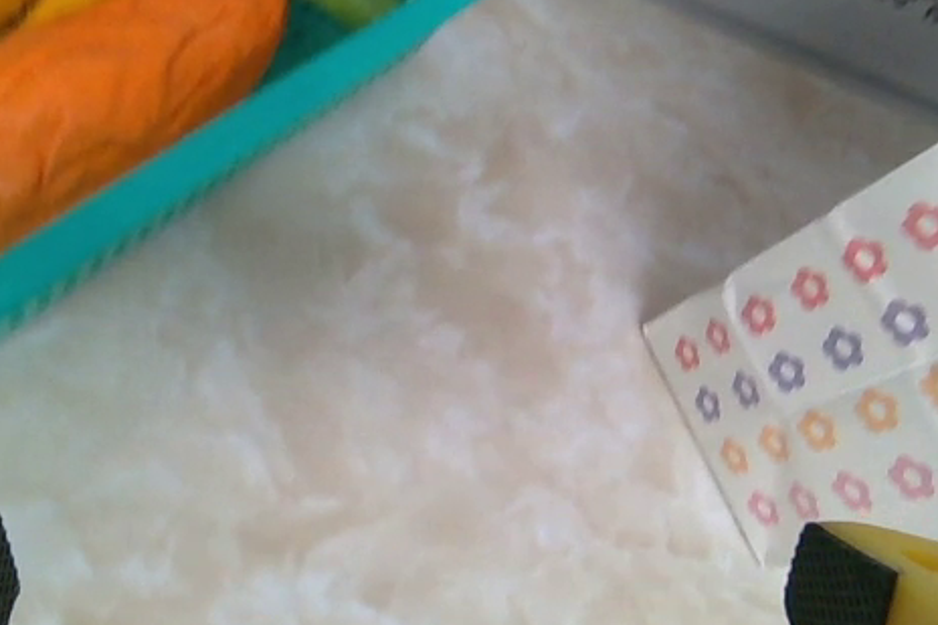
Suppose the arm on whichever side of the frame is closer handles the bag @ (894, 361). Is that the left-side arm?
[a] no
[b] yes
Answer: [a] no
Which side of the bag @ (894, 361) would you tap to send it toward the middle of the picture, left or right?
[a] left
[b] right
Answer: [b] right
